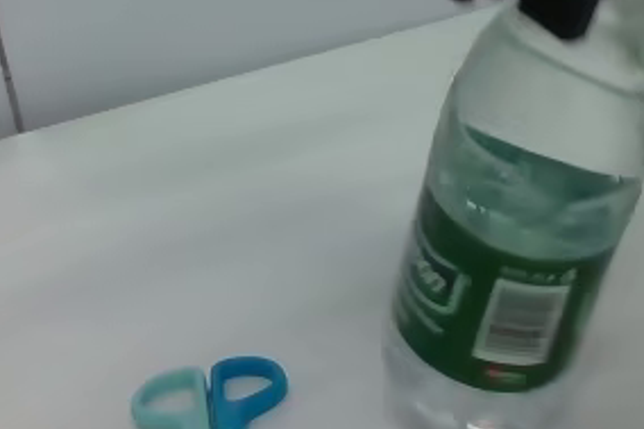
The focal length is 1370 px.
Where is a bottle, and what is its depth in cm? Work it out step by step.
Location: (545, 141)
Endpoints: (439, 129), (639, 196)
Span in the image = √((639 − 439)² + (196 − 129)²) = 211 px
Real span ≈ 5.9 cm
Depth = focal length × real span / span in the image = 1370 × 5.9 / 211 = 38.3 cm
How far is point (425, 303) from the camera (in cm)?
40.8
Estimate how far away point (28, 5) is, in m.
0.87
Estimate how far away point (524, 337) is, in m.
0.40
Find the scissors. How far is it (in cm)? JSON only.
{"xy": [212, 425], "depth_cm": 45.7}
